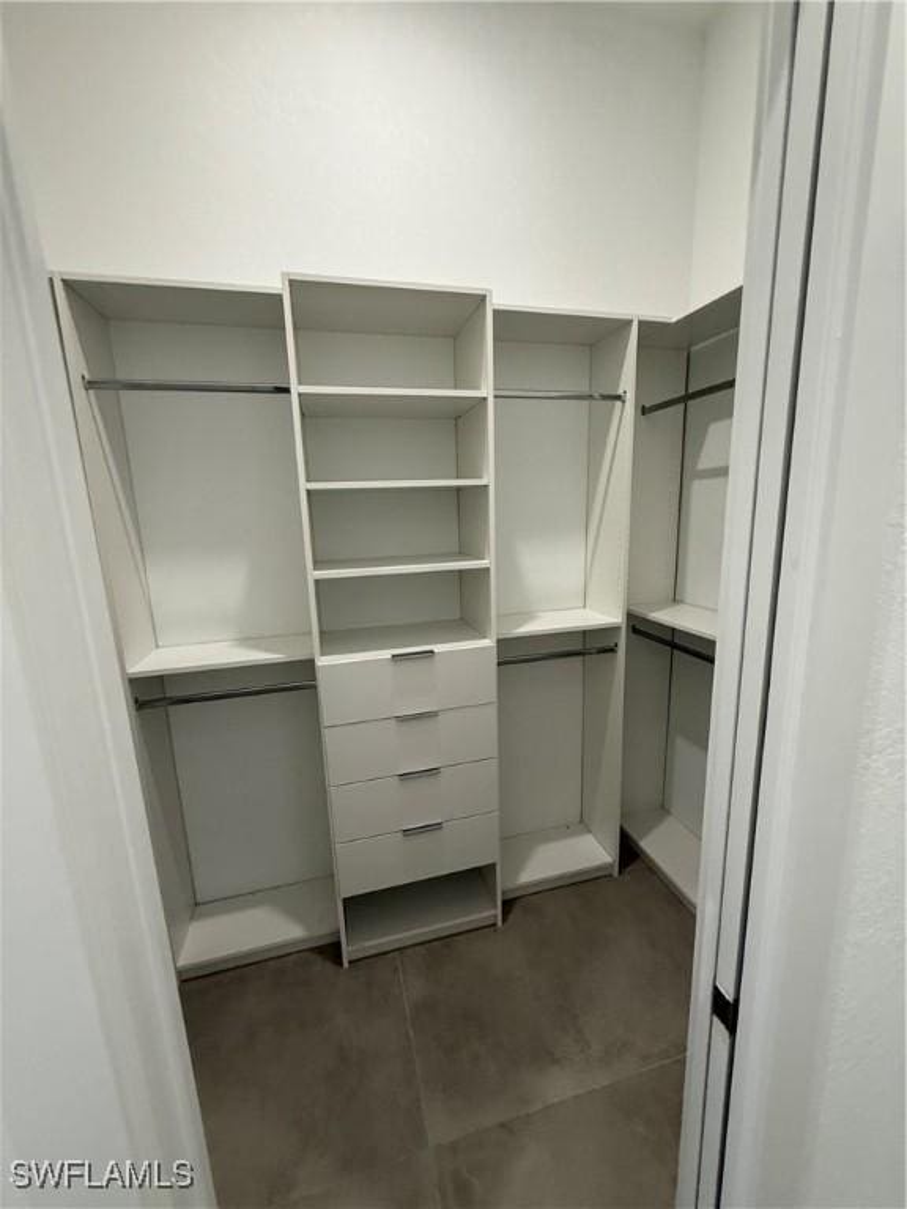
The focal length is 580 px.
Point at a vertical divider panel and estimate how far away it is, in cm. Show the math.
Location: (607, 580)
Edges: (616, 863), (621, 329)
Span in pixels = √((621 − 616)² + (863 − 329)²) = 534 px
True span ≈ 204.9 cm
Depth = focal length × true span / span in pixels = 580 × 204.9 / 534 = 222.6 cm
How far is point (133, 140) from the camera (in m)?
1.759
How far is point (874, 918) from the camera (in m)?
0.813
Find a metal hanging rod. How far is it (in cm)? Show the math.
Location: (185, 386)
Edges: (82, 383), (288, 389)
Span in pixels = √((288 − 82)² + (389 − 383)²) = 206 px
True span ≈ 60.2 cm
Depth = focal length × true span / span in pixels = 580 × 60.2 / 206 = 169.5 cm
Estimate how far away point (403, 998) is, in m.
1.904
